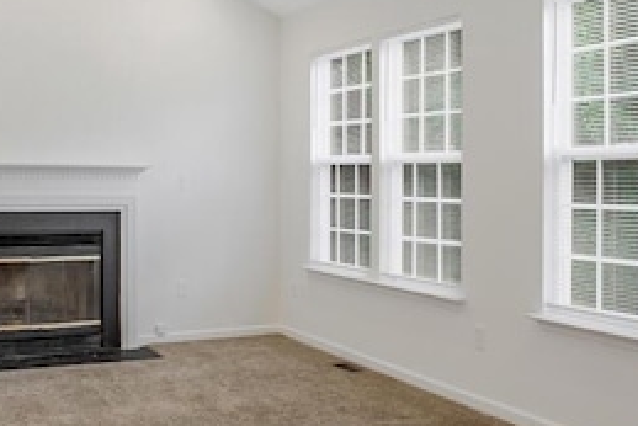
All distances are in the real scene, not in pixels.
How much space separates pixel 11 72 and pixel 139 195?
47.9 inches

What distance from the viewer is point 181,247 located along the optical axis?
6373mm

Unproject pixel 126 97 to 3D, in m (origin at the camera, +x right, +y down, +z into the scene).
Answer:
(-1.39, -0.84, 6.17)

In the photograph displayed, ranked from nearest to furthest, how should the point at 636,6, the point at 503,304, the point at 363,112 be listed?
the point at 636,6
the point at 503,304
the point at 363,112

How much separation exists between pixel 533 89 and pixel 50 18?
11.6ft

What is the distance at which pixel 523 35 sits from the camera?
408cm

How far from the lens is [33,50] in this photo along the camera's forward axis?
5.88 m

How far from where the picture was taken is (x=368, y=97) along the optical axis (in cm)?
561

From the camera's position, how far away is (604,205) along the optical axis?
3.79 m

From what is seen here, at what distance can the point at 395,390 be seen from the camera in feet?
16.0

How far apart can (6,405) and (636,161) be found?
3.41 meters

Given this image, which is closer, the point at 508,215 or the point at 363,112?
the point at 508,215

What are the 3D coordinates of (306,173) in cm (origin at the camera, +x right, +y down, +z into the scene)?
(-9, -29, 627)

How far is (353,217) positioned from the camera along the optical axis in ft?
19.2

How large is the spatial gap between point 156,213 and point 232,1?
5.63ft

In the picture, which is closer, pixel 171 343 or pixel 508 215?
pixel 508 215

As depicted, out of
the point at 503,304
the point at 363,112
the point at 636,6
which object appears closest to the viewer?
the point at 636,6

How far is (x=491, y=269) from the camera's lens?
4330 millimetres

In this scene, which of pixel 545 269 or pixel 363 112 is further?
pixel 363 112

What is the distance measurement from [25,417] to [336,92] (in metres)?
3.00

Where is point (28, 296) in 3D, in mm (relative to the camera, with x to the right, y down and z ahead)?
(-1992, 570, 5859)

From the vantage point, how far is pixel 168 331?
633 centimetres

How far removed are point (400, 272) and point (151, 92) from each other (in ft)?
7.66
